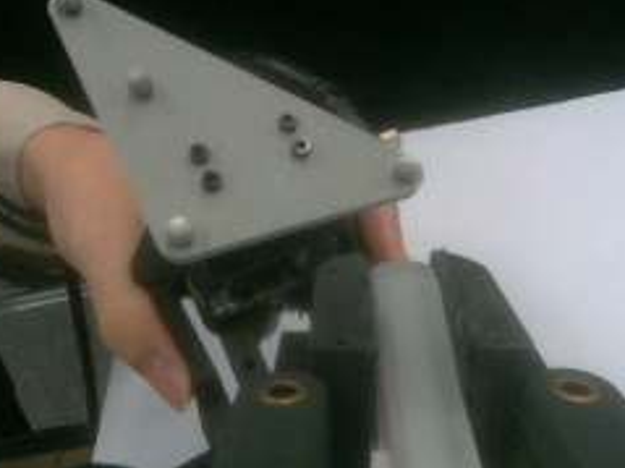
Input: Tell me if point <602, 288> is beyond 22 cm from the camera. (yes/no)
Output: yes
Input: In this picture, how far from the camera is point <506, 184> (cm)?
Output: roughly 41.8 cm
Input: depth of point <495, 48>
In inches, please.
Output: roughly 42.9 in
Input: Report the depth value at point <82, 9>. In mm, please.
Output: roughly 136 mm
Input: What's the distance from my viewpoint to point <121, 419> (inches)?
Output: roughly 12.2 in
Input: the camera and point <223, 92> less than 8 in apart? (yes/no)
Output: yes
